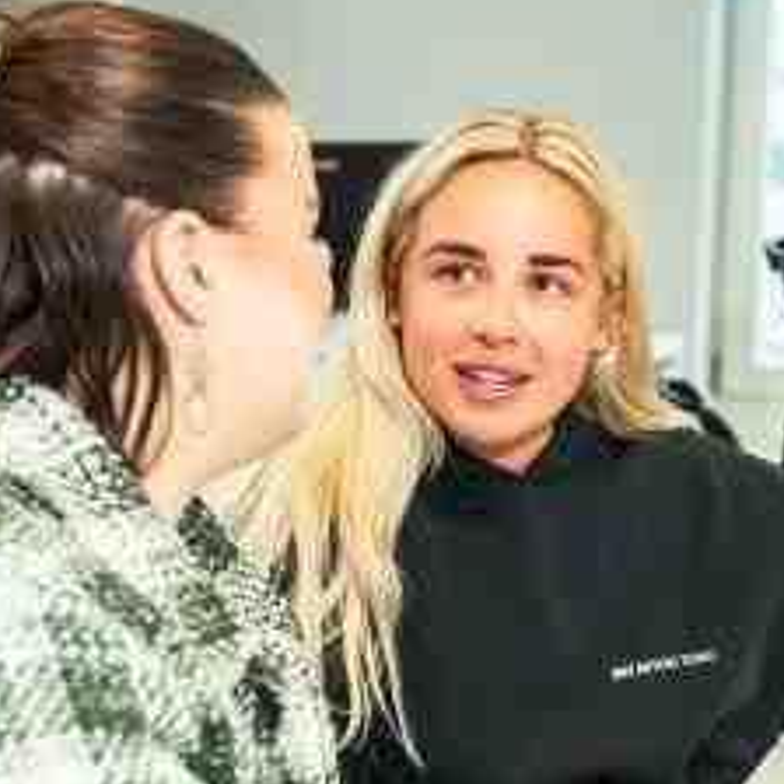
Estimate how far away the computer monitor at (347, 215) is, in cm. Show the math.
Edge pixels: (416, 142), (339, 304)
Real size ≈ 29.5 cm
Size in pixels = √((416 - 339)² + (304 - 142)²) = 179 px
Focal length ≈ 2110 px
Distance from the camera = focal length × real size / size in pixels = 2110 × 29.5 / 179 = 347.7 cm
